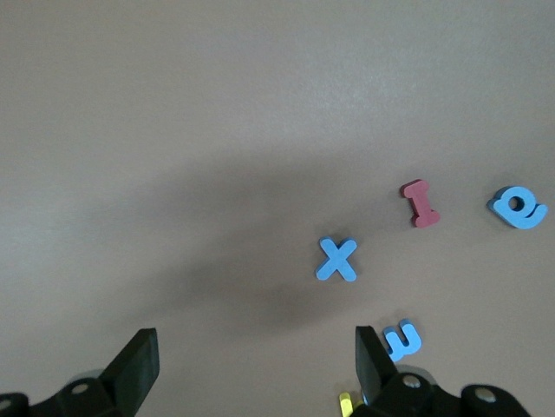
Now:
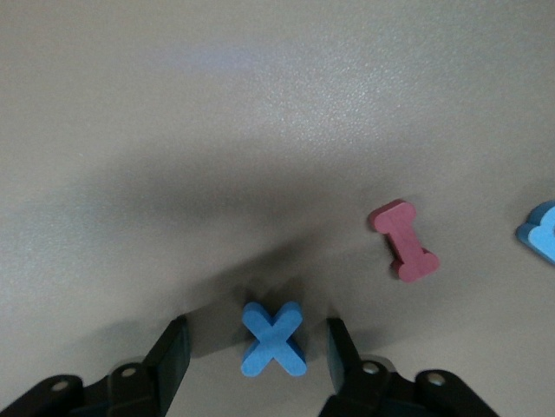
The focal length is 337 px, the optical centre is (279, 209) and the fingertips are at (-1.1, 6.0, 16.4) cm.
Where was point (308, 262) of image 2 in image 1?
[361, 213]
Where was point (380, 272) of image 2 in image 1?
[404, 221]
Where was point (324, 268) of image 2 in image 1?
[371, 217]
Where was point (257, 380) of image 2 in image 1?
[324, 285]
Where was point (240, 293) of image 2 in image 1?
[319, 229]
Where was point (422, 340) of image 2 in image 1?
[427, 266]
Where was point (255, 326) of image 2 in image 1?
[328, 248]
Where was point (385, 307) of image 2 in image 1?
[406, 243]
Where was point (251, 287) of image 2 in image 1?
[325, 226]
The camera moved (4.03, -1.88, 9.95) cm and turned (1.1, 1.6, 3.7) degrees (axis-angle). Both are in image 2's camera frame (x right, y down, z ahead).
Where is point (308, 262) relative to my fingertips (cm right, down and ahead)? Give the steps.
Same point in image 1: (361, 213)
Lens distortion: small
Without the rotation = (361, 213) rotated by (-1.1, -1.6, -3.7) degrees = (351, 214)
Shift in y = 214 - 262 = -48 px
Pixels from centre = 214 - 209 = 5 px
Depth = (focal length · move down - pixels from centre · move ahead) / shift = (337 · (-1.88) - 5 · 9.95) / (-48) = (-633.56 - 49.75) / (-48) = -683.31 / (-48) = 14.2 cm
Right of the camera = (x - centre x) · depth / focal length = (308 - 279) · 14.2 / 337 = 1.2 cm
Down from the camera = (y - centre y) · depth / focal length = (262 - 209) · 14.2 / 337 = 2.2 cm
From the fingertips = (right, down, depth) - fingertips = (1.2, 2.2, 14.2) - (-1.1, 6.0, 16.4) = (2.3, -3.8, -2.2) cm
Is that point where the fingertips would close? no
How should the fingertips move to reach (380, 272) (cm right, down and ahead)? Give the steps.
Same point in image 1: (404, 221)
Lens distortion: small
Without the rotation = (404, 221) rotated by (-1.1, -1.6, -3.7) degrees = (394, 220)
Shift in y = 220 - 272 = -52 px
Pixels from centre = 220 - 209 = 11 px
Depth = (focal length · move down - pixels from centre · move ahead) / shift = (337 · (-1.88) - 11 · 9.95) / (-52) = (-633.56 - 109.45) / (-52) = -743.01 / (-52) = 14.3 cm
Right of the camera = (x - centre x) · depth / focal length = (380 - 279) · 14.3 / 337 = 4.3 cm
Down from the camera = (y - centre y) · depth / focal length = (272 - 209) · 14.3 / 337 = 2.7 cm
From the fingertips = (right, down, depth) - fingertips = (4.3, 2.7, 14.3) - (-1.1, 6.0, 16.4) = (5.4, -3.3, -2.1) cm
Is that point where the fingertips would close? no
